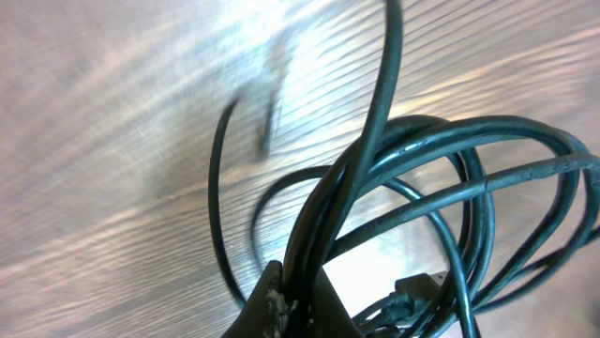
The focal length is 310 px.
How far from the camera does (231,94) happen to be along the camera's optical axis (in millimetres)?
252

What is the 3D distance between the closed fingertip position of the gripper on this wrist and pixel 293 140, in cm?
18.2

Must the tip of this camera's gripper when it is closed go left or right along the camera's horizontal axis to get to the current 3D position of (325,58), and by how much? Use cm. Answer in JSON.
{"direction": "right", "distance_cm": 2.2}

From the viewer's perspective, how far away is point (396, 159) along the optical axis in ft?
0.305

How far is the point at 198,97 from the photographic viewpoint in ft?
0.816

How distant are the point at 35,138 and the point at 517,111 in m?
0.427

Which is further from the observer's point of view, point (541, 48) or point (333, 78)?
point (541, 48)

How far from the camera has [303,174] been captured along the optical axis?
273mm

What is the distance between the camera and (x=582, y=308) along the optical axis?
1.154 feet

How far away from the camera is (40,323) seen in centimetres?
25.7

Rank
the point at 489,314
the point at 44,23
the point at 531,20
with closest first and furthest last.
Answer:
the point at 44,23 → the point at 531,20 → the point at 489,314

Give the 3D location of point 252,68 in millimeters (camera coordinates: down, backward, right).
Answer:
(-84, -252, -40)

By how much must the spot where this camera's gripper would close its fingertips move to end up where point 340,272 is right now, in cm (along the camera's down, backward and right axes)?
(6.6, -20.0, 3.9)

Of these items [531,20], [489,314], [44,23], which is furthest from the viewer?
[489,314]

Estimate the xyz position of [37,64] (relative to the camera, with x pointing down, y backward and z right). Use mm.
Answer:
(-79, -227, -198)

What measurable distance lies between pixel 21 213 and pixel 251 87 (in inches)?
8.27

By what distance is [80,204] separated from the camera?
0.247 m

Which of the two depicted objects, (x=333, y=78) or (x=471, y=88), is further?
(x=471, y=88)

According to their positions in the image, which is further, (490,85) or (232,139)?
(490,85)

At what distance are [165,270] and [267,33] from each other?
22.2 centimetres

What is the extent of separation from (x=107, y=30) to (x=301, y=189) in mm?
198

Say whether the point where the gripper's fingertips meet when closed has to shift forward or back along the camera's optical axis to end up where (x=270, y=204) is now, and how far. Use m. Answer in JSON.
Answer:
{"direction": "forward", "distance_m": 0.177}

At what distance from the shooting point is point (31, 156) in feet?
0.773

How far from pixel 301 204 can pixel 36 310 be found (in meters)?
0.241

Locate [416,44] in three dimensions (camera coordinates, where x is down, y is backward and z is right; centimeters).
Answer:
(-11.2, -27.1, 10.3)

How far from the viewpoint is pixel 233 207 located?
26.8 centimetres

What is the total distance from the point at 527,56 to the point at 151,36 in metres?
0.339
